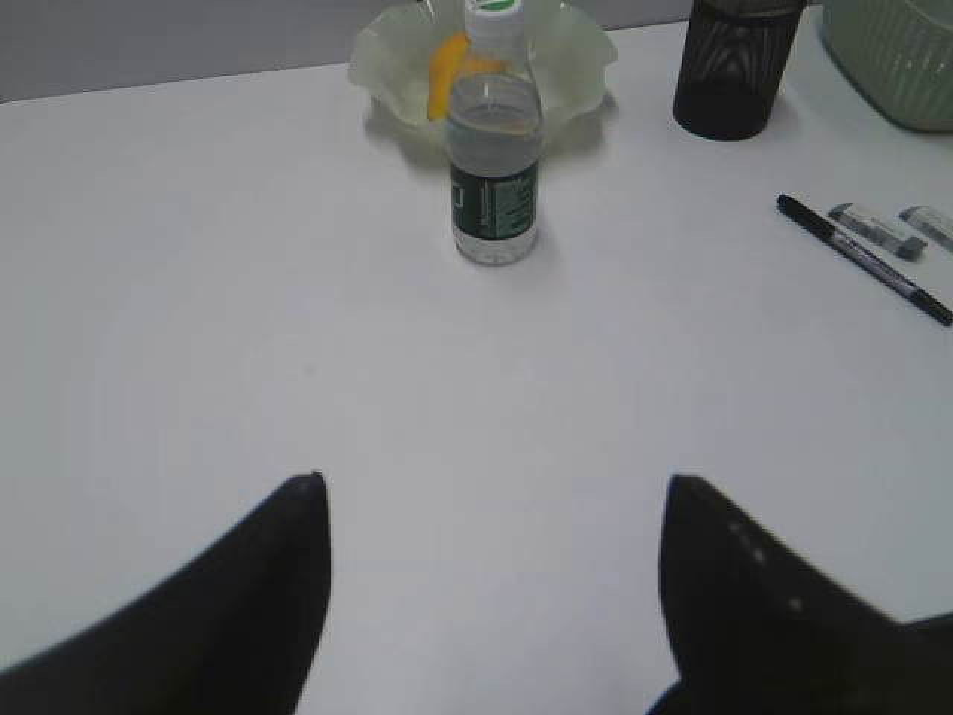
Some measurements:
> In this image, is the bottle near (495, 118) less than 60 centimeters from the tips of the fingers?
yes
